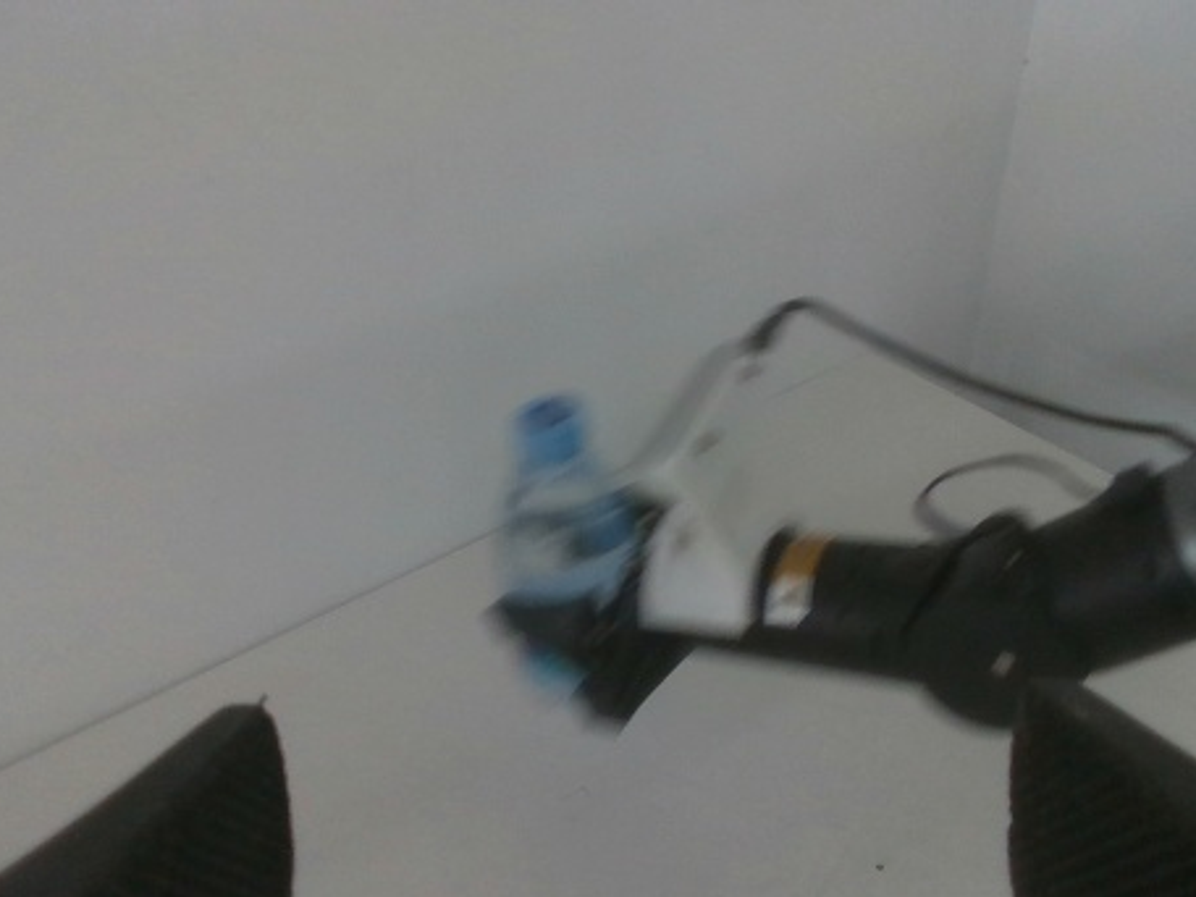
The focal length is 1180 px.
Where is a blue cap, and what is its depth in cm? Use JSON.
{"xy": [552, 418], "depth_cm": 51.8}
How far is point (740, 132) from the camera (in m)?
0.76
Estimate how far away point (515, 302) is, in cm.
71.4
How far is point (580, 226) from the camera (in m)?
0.71
